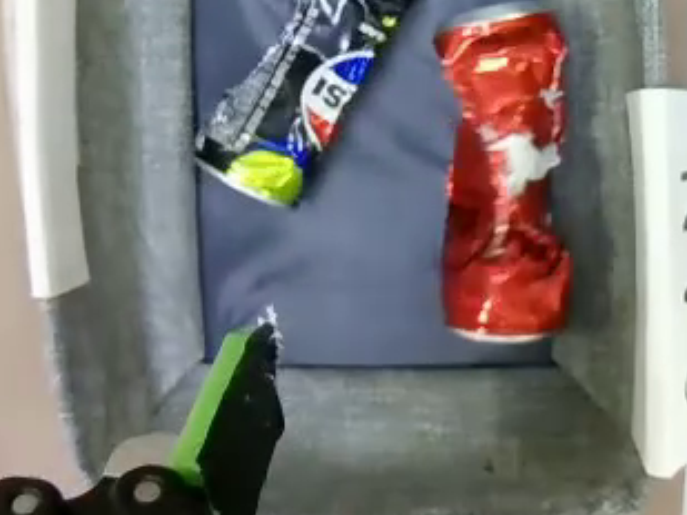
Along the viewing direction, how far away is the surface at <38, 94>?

11.0 inches

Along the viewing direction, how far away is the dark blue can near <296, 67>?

12.6 inches

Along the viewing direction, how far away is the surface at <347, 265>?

14.4 inches

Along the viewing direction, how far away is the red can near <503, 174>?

11.9 inches

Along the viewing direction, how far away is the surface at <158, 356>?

14.3 inches

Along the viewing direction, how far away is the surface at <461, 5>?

13.4 inches

